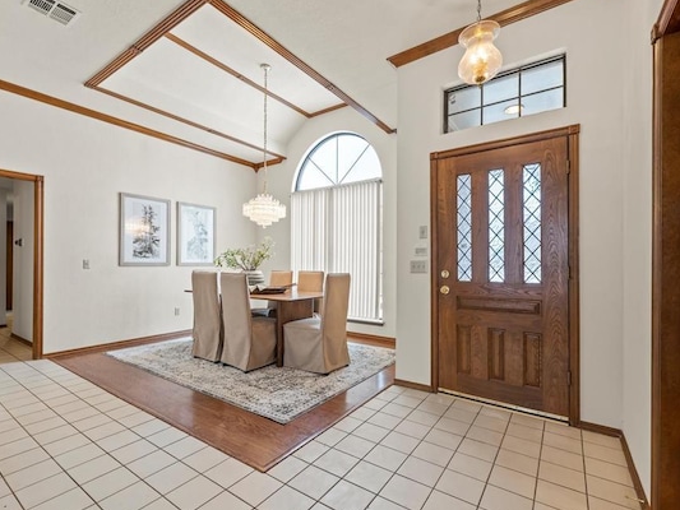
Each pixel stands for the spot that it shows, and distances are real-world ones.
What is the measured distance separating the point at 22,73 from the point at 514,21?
4819 mm

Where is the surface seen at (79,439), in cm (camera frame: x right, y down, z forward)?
(-171, 121, 219)

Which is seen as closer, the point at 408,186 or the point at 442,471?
the point at 442,471

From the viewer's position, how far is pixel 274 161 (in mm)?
6393

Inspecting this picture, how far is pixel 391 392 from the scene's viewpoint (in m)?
3.15

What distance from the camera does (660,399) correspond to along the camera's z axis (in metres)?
1.47

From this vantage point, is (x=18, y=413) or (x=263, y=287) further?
(x=263, y=287)

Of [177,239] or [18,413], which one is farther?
[177,239]

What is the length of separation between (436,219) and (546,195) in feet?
2.73

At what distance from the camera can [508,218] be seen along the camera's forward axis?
2797mm

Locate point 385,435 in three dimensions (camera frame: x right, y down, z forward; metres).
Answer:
(0.31, 1.22, 2.36)

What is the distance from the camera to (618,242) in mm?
2419

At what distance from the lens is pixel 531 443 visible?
2.30 meters

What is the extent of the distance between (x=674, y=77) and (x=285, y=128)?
518cm

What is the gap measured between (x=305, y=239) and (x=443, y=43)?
11.9 ft

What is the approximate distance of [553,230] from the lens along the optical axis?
104 inches

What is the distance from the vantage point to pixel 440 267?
3.11 m

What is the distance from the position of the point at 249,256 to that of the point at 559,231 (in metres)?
3.34

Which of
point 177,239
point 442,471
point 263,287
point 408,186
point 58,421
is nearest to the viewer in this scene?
point 442,471

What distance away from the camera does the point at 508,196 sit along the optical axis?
2.80 metres

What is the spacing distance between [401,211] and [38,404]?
11.5 ft

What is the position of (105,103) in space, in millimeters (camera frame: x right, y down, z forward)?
(-3012, -1936, 4336)

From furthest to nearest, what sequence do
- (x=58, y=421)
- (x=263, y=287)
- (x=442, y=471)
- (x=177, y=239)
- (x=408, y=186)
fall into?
(x=177, y=239), (x=263, y=287), (x=408, y=186), (x=58, y=421), (x=442, y=471)
